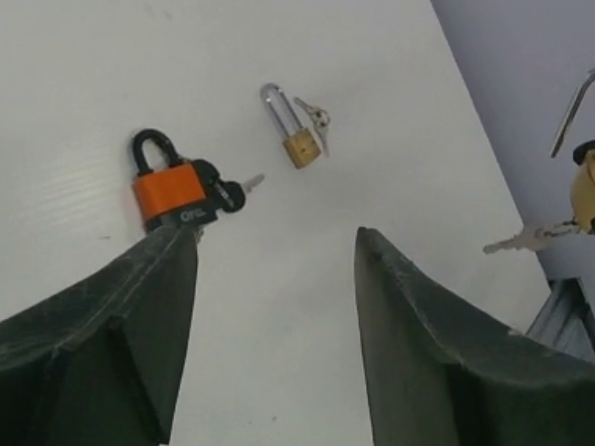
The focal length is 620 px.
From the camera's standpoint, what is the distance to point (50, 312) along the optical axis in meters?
0.09

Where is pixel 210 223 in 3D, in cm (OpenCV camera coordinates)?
(-5.6, 0.0, 39.7)

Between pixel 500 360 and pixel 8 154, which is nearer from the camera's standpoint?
pixel 500 360

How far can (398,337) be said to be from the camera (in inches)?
3.42

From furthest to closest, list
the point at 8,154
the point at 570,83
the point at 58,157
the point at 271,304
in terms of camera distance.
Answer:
the point at 570,83
the point at 271,304
the point at 58,157
the point at 8,154

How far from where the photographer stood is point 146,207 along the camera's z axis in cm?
37.9

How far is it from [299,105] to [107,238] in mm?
232

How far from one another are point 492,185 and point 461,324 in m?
0.74

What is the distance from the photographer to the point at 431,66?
0.75 m

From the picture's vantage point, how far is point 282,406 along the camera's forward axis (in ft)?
1.43

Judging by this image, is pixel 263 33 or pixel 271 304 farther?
pixel 263 33

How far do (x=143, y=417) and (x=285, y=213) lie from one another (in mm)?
381

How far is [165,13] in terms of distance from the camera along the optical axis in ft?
1.44

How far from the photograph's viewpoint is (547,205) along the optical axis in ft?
2.83

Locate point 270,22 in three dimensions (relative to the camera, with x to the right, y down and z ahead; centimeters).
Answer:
(-2.4, -17.7, 52.9)

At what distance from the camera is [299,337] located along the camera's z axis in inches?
18.30

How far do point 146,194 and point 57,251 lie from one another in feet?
0.21
